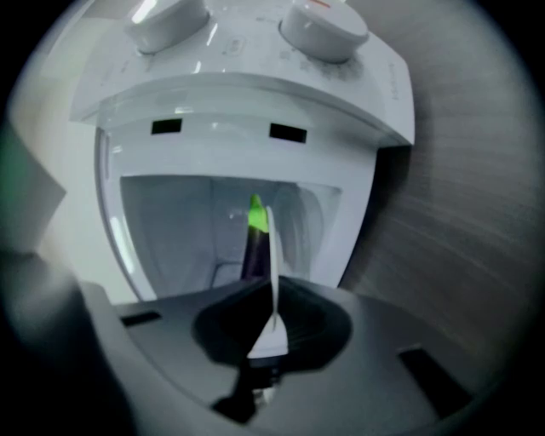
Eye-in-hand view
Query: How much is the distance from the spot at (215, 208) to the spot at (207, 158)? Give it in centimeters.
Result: 26 centimeters
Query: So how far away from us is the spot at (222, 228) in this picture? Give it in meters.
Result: 0.33 meters
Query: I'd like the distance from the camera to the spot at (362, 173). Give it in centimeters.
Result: 9 centimeters
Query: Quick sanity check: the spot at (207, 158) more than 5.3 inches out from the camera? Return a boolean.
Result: false
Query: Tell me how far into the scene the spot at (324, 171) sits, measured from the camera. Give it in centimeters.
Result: 8 centimeters
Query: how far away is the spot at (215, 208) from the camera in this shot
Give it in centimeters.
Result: 31 centimeters
